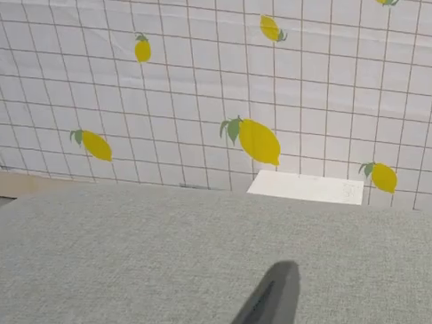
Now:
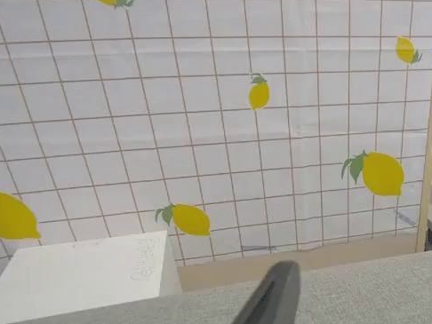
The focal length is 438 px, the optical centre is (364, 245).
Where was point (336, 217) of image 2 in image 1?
out of view
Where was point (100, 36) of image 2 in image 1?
[365, 25]
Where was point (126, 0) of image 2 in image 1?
[392, 1]
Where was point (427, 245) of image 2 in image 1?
out of view
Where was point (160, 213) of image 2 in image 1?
[363, 167]
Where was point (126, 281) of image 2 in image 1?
hidden
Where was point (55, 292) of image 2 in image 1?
hidden
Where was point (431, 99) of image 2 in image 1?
out of view
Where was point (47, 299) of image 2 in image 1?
hidden
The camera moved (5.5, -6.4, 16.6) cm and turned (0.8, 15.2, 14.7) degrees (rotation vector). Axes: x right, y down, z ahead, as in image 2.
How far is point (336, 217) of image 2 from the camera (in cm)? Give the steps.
Same point in image 1: out of view, so can't triangulate
Depth by eye ≈ 82.7 cm
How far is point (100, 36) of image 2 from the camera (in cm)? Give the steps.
Same point in image 1: (365, 25)
Lens distortion: too large to triangulate
Depth by eye ≈ 56.4 cm
